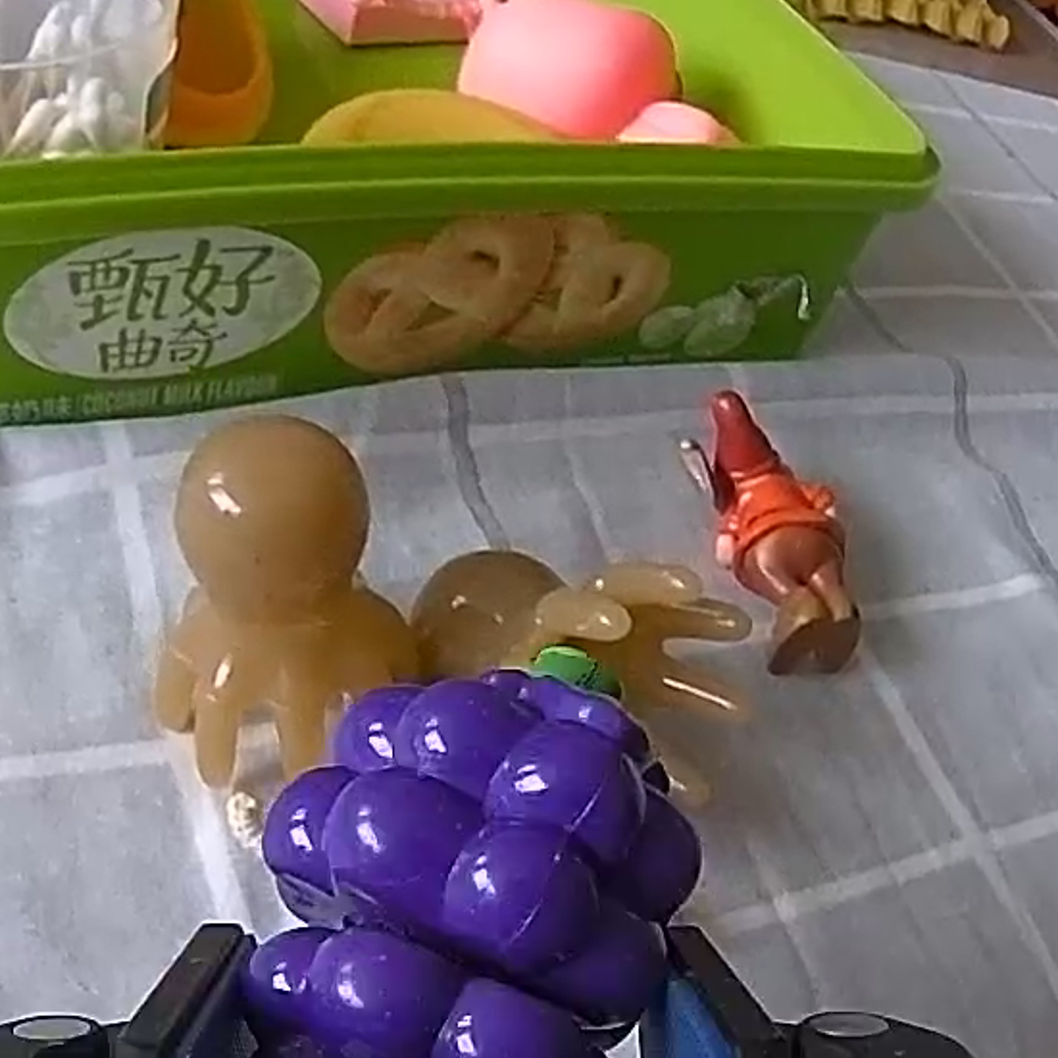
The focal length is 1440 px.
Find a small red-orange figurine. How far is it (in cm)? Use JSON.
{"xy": [774, 545], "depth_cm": 28.2}
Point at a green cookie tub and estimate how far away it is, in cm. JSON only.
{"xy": [351, 295], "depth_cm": 27.6}
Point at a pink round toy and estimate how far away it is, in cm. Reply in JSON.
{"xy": [572, 64], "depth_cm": 33.3}
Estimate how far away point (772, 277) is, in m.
0.320
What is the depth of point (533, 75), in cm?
33.5
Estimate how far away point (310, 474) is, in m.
0.209
